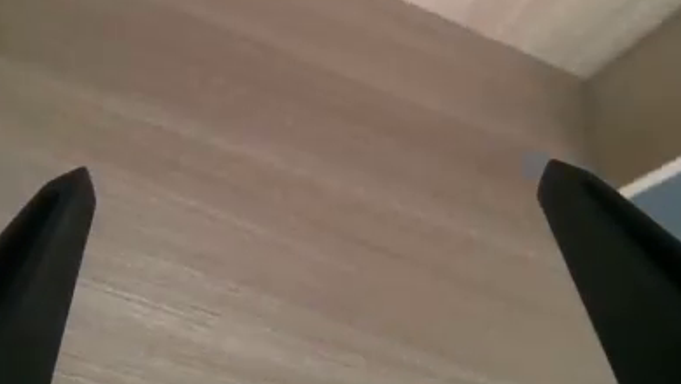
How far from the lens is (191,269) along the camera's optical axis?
35.4cm

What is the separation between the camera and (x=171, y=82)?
0.413m

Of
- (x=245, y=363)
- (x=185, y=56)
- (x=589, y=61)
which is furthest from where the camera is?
(x=589, y=61)

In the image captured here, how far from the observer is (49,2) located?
1.316 feet

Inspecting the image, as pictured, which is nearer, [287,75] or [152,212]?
[152,212]

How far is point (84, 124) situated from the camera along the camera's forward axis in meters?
0.367

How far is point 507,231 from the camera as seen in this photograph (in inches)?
19.15

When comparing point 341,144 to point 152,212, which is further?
point 341,144

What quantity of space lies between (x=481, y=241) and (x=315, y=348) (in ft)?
0.573

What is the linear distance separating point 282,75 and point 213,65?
56 millimetres

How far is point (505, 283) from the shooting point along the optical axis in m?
0.459

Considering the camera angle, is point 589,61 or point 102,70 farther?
point 589,61

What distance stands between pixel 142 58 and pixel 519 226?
33.1 centimetres

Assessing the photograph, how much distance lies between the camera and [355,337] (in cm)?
38.1

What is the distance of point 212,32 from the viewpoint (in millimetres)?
452

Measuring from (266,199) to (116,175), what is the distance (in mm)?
104

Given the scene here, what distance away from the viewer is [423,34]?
562 mm

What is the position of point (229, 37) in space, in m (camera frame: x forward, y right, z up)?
(0.457, -0.090, 0.126)

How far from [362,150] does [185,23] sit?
173 mm

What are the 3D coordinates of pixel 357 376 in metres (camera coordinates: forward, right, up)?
(0.370, 0.010, -0.119)

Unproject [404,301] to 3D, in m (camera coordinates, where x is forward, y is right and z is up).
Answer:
(0.411, 0.044, -0.077)

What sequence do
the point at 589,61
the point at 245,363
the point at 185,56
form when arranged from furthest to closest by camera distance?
the point at 589,61 > the point at 185,56 > the point at 245,363

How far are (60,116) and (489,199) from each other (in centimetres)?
34.2
